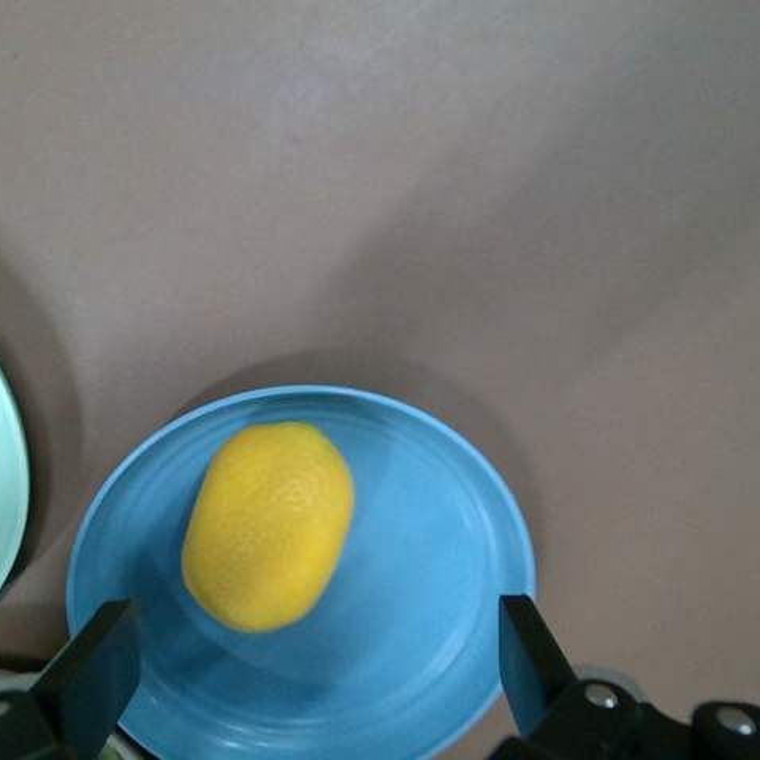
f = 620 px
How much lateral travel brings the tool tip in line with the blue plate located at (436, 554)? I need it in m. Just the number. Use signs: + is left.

-0.05

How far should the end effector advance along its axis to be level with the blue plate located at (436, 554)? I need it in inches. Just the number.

4

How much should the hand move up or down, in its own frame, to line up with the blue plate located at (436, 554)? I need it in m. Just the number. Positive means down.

0.03

